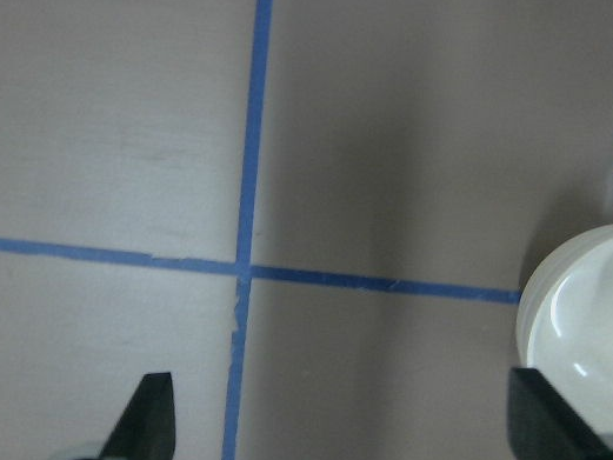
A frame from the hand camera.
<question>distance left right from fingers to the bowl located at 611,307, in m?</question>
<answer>0.21 m right</answer>
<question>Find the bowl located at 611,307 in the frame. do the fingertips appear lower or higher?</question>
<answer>lower</answer>
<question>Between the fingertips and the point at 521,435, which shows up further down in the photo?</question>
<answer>the point at 521,435</answer>
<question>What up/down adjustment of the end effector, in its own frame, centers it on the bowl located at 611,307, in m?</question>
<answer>0.05 m down</answer>
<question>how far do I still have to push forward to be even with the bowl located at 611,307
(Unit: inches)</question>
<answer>9 in</answer>
